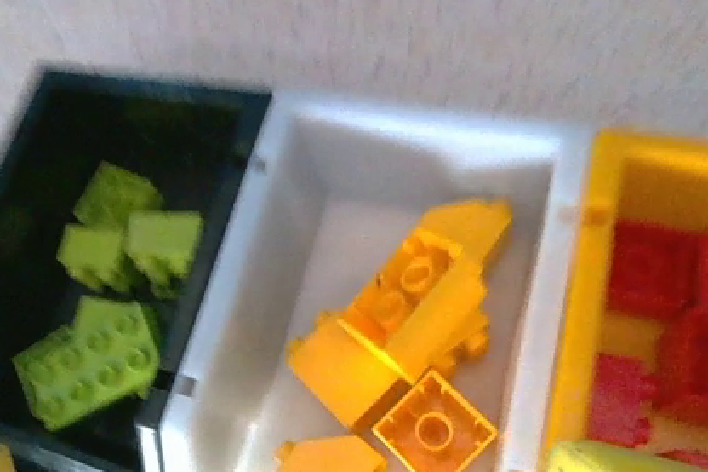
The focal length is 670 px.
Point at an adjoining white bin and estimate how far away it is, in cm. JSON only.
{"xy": [342, 176], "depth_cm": 29.8}
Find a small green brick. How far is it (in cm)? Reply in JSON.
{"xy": [116, 193], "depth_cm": 34.1}
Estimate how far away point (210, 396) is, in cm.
23.9
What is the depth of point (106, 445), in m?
0.310
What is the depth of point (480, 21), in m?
0.353
